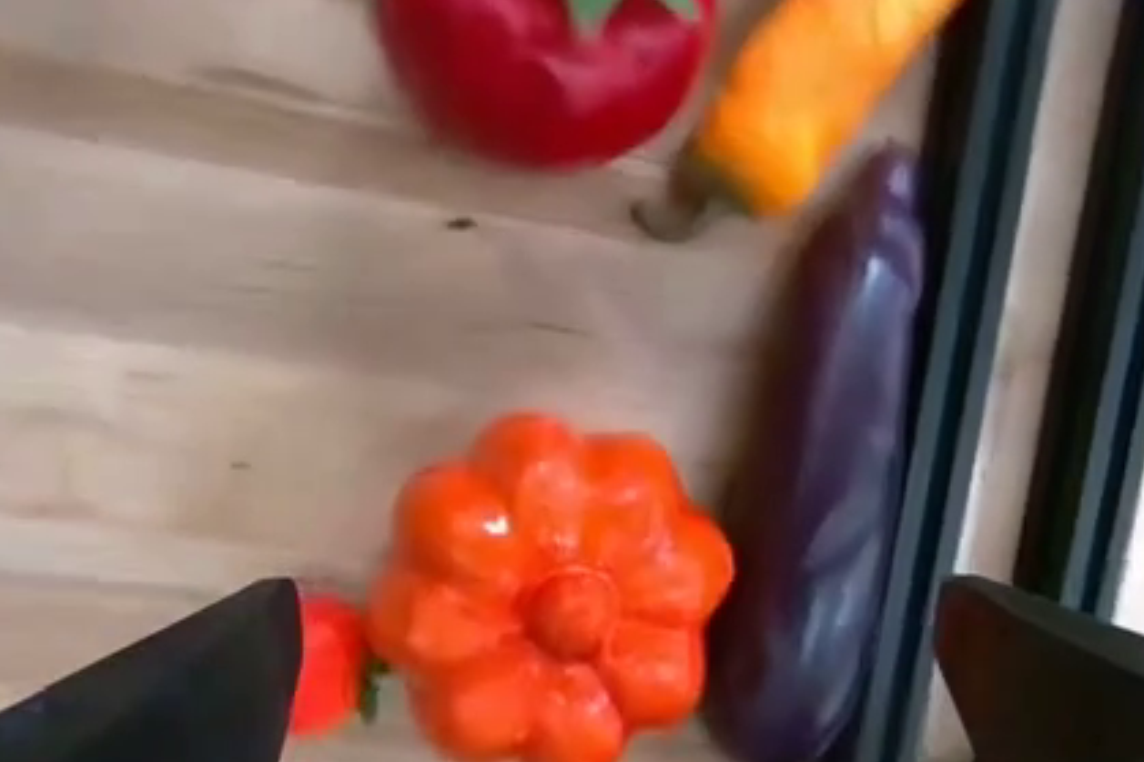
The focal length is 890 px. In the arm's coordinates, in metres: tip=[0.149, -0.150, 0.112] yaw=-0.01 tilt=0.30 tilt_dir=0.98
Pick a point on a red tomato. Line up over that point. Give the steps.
Red tomato: at (541, 50)
Spot straight below the gripper: (543, 515)
Gap right in the picture: about -0.001 m
Gap up in the picture: about 0.090 m
Picture right, in the arm's axes = (cos(yaw), sin(yaw)) = (cos(-0.01), sin(-0.01)) = (1.000, -0.010)
Picture up, in the arm's axes = (-sin(yaw), cos(yaw)) = (0.010, 1.000)
Move = gap right * picture right + gap up * picture up = -0.001 * (1.000, -0.010) + 0.090 * (0.010, 1.000) = (0.000, 0.090) m
New position = tip + move = (0.149, -0.150) + (0.000, 0.090) = (0.149, -0.060) m
Distance to move = sqrt(0.000^2 + 0.090^2) = 0.090 m
Already lined up (within 0.02 m)? 0.090 >= 0.02, so no
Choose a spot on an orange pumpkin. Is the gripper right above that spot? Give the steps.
Orange pumpkin: at (558, 599)
Spot straight below the gripper: (543, 515)
Gap right in the picture: about 0.003 m
Gap up in the picture: about -0.017 m
Picture right, in the arm's axes = (cos(yaw), sin(yaw)) = (cos(-0.01), sin(-0.01)) = (1.000, -0.010)
Picture up, in the arm's axes = (-sin(yaw), cos(yaw)) = (0.010, 1.000)
Move = gap right * picture right + gap up * picture up = 0.003 * (1.000, -0.010) + (-0.017) * (0.010, 1.000) = (0.003, -0.017) m
New position = tip + move = (0.149, -0.150) + (0.003, -0.017) = (0.152, -0.167) m
Distance to move = sqrt(0.003^2 + (-0.017)^2) = 0.017 m
Lined up (within 0.02 m)? 0.017 < 0.02, so yes
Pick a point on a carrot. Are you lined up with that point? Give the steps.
Carrot: at (809, 80)
Spot straight below the gripper: (543, 515)
Gap right in the picture: about 0.066 m
Gap up in the picture: about 0.097 m
Picture right, in the arm's axes = (cos(yaw), sin(yaw)) = (cos(-0.01), sin(-0.01)) = (1.000, -0.010)
Picture up, in the arm's axes = (-sin(yaw), cos(yaw)) = (0.010, 1.000)
Move = gap right * picture right + gap up * picture up = 0.066 * (1.000, -0.010) + 0.097 * (0.010, 1.000) = (0.067, 0.096) m
New position = tip + move = (0.149, -0.150) + (0.067, 0.096) = (0.216, -0.054) m
Distance to move = sqrt(0.067^2 + 0.096^2) = 0.117 m
Lined up (within 0.02 m)? 0.117 >= 0.02, so no
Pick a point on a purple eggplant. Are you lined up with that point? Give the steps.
Purple eggplant: at (823, 462)
Spot straight below the gripper: (543, 515)
Gap right in the picture: about 0.074 m
Gap up in the picture: about 0.008 m
Picture right, in the arm's axes = (cos(yaw), sin(yaw)) = (cos(-0.01), sin(-0.01)) = (1.000, -0.010)
Picture up, in the arm's axes = (-sin(yaw), cos(yaw)) = (0.010, 1.000)
Move = gap right * picture right + gap up * picture up = 0.074 * (1.000, -0.010) + 0.008 * (0.010, 1.000) = (0.074, 0.007) m
New position = tip + move = (0.149, -0.150) + (0.074, 0.007) = (0.223, -0.143) m
Distance to move = sqrt(0.074^2 + 0.007^2) = 0.074 m
Lined up (within 0.02 m)? 0.074 >= 0.02, so no
